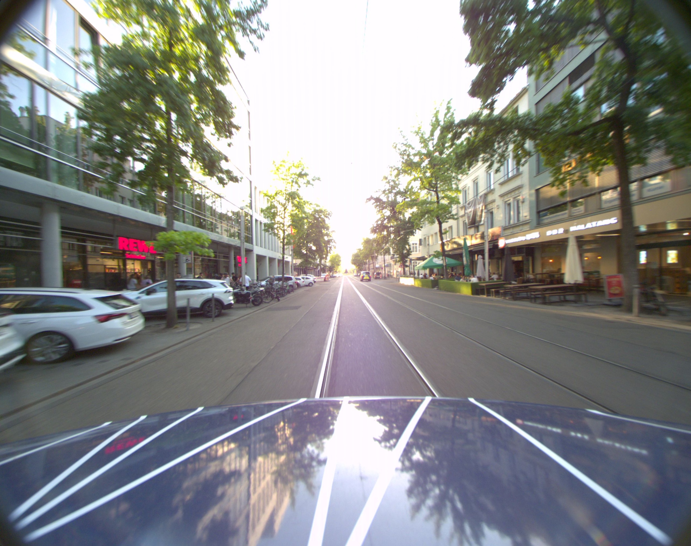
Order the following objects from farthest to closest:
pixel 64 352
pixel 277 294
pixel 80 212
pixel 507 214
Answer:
pixel 507 214, pixel 277 294, pixel 80 212, pixel 64 352

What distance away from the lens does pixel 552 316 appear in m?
8.61

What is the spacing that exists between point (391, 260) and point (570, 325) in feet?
209

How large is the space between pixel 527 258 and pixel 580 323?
1236 centimetres

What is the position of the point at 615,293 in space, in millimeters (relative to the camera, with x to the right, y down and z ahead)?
(10113, 674, 9133)

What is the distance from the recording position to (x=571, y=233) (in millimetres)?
11727

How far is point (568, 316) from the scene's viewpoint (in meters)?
8.50

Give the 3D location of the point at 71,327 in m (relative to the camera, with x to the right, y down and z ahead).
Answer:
(-5.53, 1.04, 4.87)

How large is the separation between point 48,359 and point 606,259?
20837mm

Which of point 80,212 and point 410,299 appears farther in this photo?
point 410,299

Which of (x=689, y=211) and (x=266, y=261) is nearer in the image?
(x=689, y=211)

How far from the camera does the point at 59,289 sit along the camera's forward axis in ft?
26.9

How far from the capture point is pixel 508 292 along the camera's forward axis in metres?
13.0

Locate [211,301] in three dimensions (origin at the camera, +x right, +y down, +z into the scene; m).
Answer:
(-5.36, 1.02, 9.58)

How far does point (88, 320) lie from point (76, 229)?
31.2ft

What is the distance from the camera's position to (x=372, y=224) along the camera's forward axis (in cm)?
3943

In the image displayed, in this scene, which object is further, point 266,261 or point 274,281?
point 266,261

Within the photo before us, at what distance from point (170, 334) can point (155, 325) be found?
5.44ft

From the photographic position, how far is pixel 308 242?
3464 cm

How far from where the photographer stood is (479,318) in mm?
8446

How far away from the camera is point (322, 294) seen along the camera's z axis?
19569 mm

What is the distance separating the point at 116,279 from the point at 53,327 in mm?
11165

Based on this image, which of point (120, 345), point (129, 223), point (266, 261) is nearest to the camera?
point (120, 345)
